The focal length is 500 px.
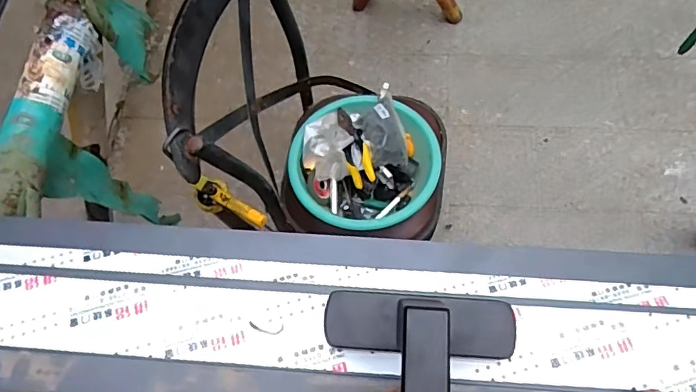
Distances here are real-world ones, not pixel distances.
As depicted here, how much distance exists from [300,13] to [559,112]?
1.031m

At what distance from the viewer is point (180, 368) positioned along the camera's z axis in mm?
275

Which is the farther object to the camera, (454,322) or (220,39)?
(220,39)

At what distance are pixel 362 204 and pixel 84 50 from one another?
0.659 metres

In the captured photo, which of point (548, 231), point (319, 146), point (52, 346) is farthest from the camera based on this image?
point (548, 231)

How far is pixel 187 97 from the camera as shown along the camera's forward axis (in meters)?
0.811

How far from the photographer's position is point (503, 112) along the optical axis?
1.704m

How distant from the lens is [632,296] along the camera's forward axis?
0.330 meters

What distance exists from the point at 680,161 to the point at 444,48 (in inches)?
34.56

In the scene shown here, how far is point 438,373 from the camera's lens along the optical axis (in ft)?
0.712

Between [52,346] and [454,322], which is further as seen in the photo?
[52,346]

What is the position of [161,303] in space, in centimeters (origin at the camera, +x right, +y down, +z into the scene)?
(-10.9, 6.3, 28.9)

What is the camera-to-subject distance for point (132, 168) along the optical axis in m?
1.671

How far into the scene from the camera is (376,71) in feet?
5.964

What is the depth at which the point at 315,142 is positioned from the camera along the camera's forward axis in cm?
106.8

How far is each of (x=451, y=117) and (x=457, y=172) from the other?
0.215 meters

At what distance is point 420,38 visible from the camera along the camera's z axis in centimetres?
186.7

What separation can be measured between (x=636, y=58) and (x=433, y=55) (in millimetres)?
712

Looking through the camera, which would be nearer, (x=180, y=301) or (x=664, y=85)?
(x=180, y=301)

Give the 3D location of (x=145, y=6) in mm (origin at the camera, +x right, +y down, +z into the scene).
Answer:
(-809, -758, 1981)

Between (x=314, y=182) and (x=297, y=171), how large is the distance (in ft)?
0.142

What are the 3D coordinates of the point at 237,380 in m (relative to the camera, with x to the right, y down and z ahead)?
(-0.060, 0.101, 0.272)

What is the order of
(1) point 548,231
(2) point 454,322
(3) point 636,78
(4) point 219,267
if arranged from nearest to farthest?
(2) point 454,322
(4) point 219,267
(1) point 548,231
(3) point 636,78
